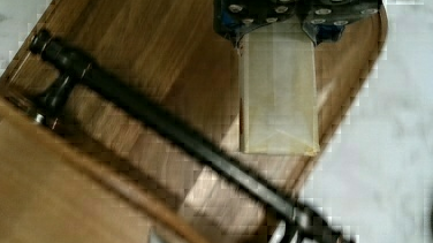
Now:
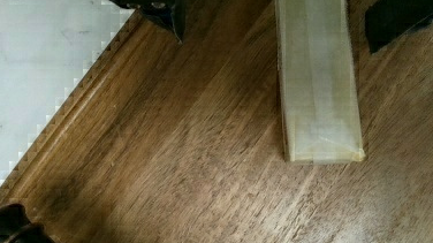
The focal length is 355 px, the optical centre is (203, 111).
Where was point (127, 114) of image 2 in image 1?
[93, 1]
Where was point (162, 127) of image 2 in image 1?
[115, 7]
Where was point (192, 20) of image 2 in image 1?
out of view
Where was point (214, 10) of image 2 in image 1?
out of view
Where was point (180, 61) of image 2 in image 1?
out of view
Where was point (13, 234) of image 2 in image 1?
[49, 39]
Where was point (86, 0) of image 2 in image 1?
out of view
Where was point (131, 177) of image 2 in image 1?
[99, 36]
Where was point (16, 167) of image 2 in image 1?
[28, 36]
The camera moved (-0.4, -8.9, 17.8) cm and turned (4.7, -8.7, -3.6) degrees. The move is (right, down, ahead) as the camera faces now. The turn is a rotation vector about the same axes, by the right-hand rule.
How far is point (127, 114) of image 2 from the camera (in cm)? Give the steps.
Match in image 1: (93, 1)
Lens distortion: small
With the camera's turn undone = (93, 1) rotated by (-4.7, 8.7, 3.6) degrees = (157, 31)
Parallax in y = 31 - 114 = -83 px
Pixels from centre = 31 - 111 = -80 px
Depth = (focal length · move down - pixels from centre · move ahead) / parallax = (355 · (-8.9) - (-80) · 17.8) / (-83) = (-3159.5 - (-1424)) / (-83) = -1735.5 / (-83) = 20.9 cm
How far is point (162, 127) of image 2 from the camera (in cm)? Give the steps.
Match in image 1: (115, 7)
Lens distortion: small
With the camera's turn undone = (115, 7) rotated by (-4.7, 8.7, 3.6) degrees = (177, 37)
Parallax in y = 37 - 127 = -90 px
Pixels from centre = 37 - 111 = -74 px
Depth = (focal length · move down - pixels from centre · move ahead) / parallax = (355 · (-8.9) - (-74) · 17.8) / (-90) = (-3159.5 - (-1317.2)) / (-90) = -1842.3 / (-90) = 20.5 cm
